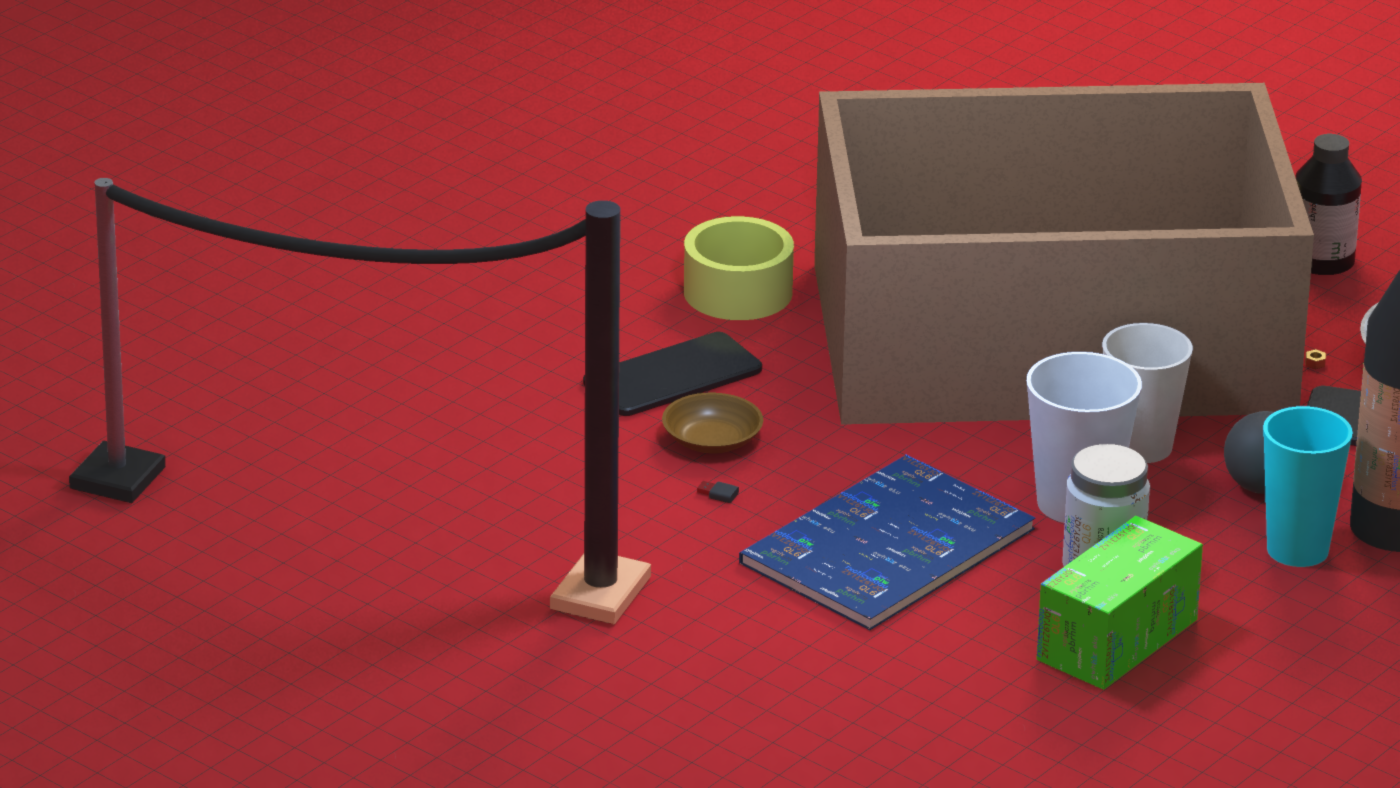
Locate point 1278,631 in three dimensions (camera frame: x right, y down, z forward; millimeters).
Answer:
(450, 185, 4334)

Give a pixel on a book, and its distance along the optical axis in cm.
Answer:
[887,541], 441.5 cm

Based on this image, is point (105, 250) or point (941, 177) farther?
point (941, 177)

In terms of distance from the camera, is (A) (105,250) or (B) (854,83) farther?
(B) (854,83)

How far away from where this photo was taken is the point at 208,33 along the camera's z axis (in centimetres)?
515.3

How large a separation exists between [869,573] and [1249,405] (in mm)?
414

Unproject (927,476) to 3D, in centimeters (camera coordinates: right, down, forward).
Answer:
(18.3, 6.7, 449.8)

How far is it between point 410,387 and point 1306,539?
30.05 inches

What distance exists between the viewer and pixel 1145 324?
4.541m

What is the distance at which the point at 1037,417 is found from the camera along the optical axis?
4420mm

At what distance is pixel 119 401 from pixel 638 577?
0.447 meters

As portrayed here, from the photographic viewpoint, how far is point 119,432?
14.656ft

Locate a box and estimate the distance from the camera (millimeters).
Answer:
(1119, 602), 4237 millimeters

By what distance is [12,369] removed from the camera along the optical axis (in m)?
4.640

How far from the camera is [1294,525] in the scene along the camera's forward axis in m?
4.389

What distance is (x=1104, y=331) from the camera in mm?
4555

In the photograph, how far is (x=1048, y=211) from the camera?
4778 mm

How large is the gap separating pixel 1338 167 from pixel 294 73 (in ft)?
3.203

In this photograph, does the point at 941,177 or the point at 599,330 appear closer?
the point at 599,330
